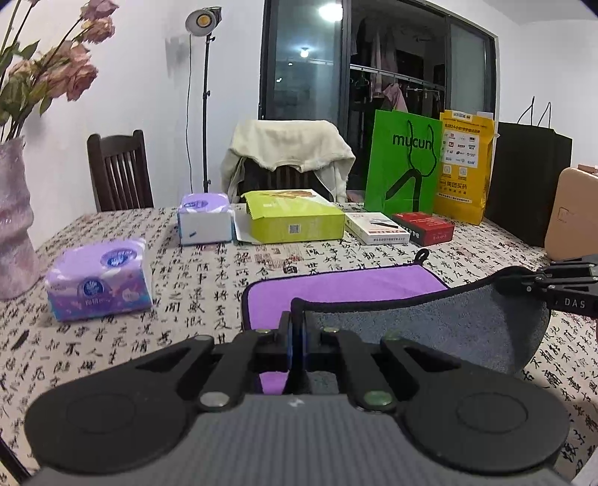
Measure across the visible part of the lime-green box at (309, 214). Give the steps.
Actual size: about 16.8 cm
Opposite edges: (251, 217), (343, 213)
Size in pixels = sqrt((343 - 251)^2 + (217 - 213)^2) = 92 px
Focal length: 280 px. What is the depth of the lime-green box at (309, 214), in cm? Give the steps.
Depth = focal length * actual size / size in pixels = 280 * 16.8 / 92 = 51.1 cm
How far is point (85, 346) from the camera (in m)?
0.223
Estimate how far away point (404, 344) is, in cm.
8.4
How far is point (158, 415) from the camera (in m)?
0.048
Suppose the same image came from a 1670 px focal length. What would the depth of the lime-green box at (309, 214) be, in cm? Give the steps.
Depth = focal length * actual size / size in pixels = 1670 * 16.8 / 92 = 305.0 cm
